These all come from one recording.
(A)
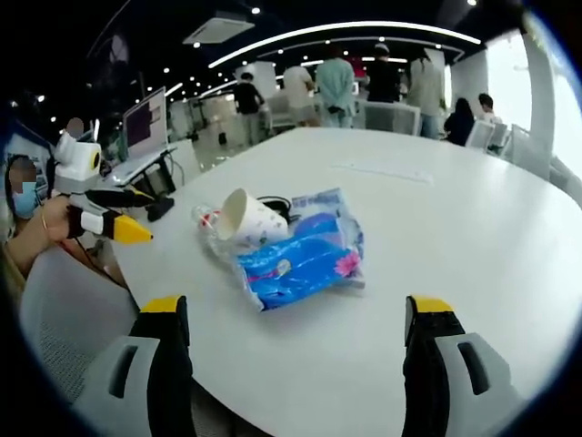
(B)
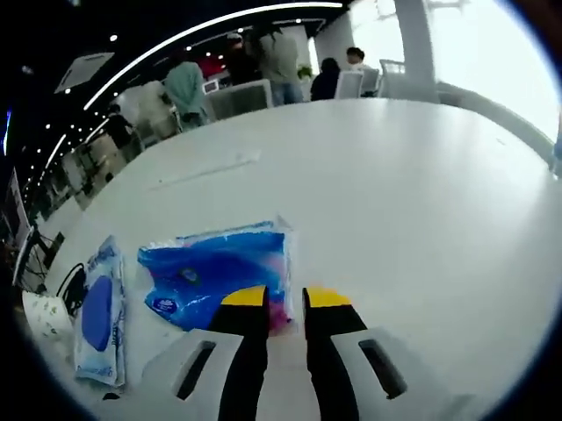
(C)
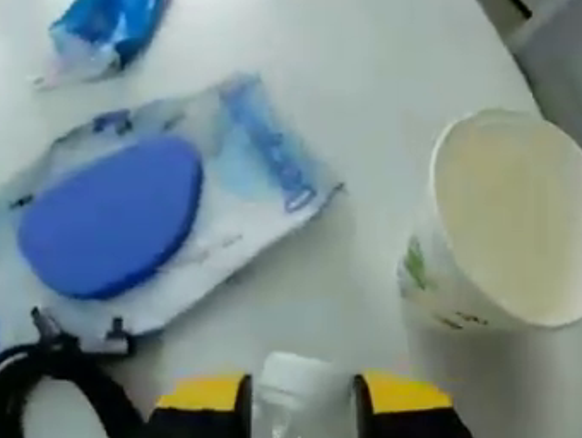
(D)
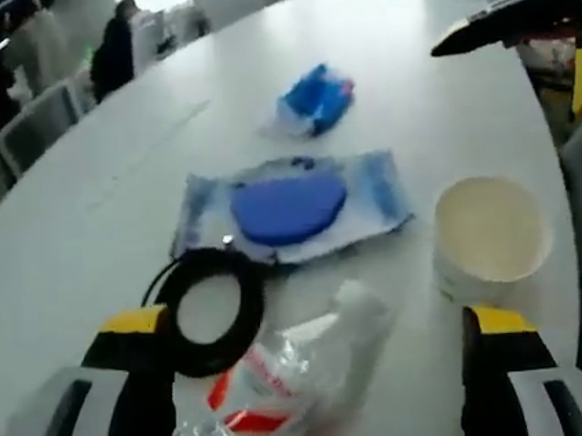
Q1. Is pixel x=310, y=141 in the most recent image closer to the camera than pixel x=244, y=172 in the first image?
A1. yes

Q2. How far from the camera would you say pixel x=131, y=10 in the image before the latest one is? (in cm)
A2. 23.4 cm

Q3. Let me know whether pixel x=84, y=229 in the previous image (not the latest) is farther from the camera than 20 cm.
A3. no

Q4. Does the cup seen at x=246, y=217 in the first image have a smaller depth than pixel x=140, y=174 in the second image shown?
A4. yes

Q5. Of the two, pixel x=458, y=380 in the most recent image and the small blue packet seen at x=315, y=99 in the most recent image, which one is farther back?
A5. the small blue packet seen at x=315, y=99 in the most recent image

